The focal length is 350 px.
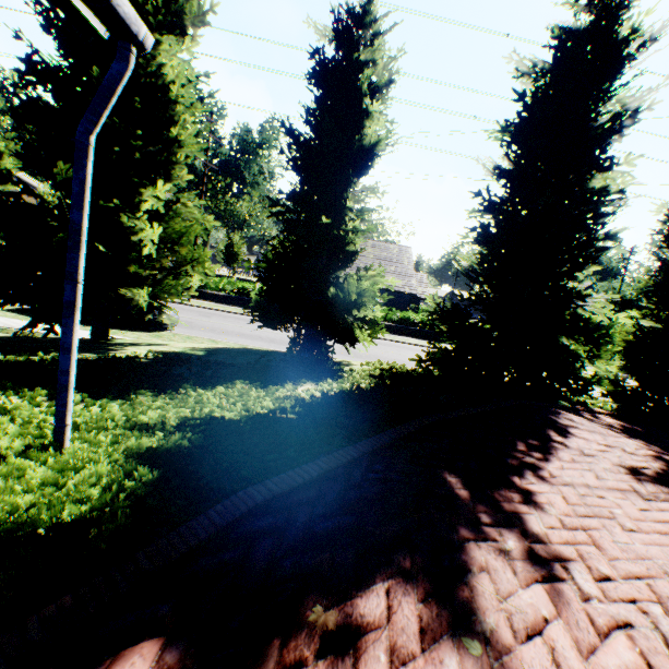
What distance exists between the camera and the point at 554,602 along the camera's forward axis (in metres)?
2.15

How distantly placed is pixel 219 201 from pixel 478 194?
261 ft

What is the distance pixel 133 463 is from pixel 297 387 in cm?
403

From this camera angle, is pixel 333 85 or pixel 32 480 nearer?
pixel 32 480

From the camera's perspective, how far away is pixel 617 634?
78.8 inches

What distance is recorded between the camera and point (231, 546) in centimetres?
219

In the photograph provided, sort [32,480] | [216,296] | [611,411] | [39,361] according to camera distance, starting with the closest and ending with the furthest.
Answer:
1. [32,480]
2. [39,361]
3. [611,411]
4. [216,296]

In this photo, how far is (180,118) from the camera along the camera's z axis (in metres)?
8.42

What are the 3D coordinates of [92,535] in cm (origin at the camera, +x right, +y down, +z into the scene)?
(-147, 122, 214)

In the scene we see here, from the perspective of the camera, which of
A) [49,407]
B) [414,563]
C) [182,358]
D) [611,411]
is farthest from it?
[611,411]

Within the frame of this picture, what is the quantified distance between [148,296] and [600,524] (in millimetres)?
8998

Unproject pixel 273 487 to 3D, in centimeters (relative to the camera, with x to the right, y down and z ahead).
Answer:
(-48, 119, 273)

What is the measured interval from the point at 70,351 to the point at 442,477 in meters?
3.43

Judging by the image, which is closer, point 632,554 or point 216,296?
point 632,554

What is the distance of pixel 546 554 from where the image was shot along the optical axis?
256cm

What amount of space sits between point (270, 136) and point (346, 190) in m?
81.6

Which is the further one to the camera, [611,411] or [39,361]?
[611,411]

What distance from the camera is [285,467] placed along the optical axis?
11.1 feet

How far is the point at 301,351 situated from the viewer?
880 cm

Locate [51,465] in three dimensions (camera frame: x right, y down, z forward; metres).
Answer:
(-2.12, 0.98, 2.63)

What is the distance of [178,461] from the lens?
9.84 ft

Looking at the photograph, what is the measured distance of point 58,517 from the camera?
89.5 inches

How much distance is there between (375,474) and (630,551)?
2.06m
